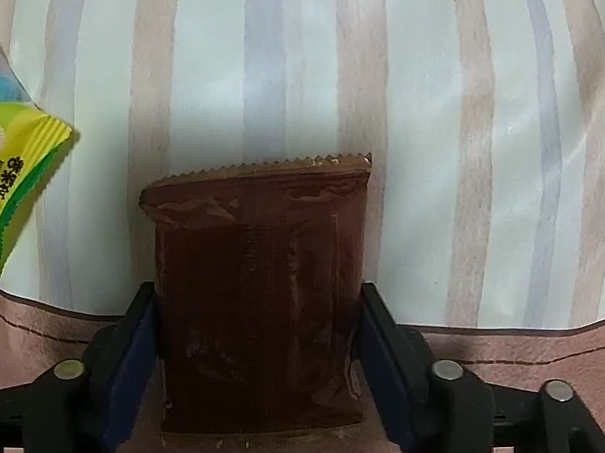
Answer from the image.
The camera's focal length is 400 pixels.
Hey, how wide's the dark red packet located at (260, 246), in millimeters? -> 54 mm
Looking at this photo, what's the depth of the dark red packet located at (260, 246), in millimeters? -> 104 mm
